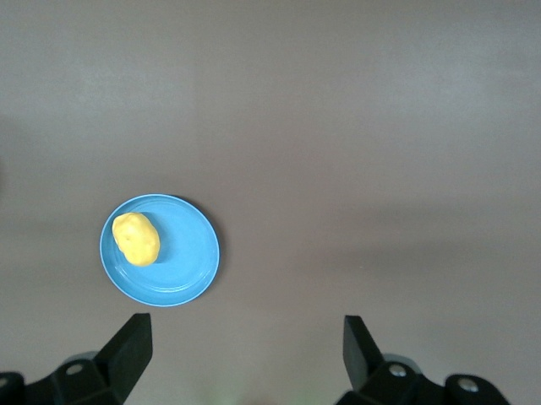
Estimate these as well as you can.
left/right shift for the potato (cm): left: 19.9
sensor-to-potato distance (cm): 50.6
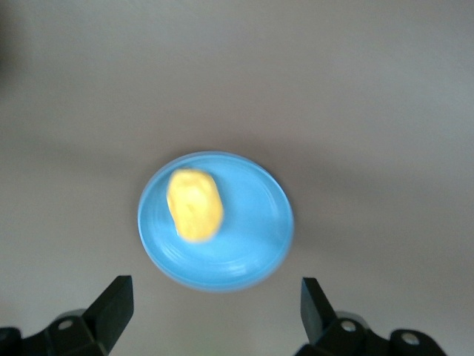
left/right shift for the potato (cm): left: 3.7
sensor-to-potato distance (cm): 31.8
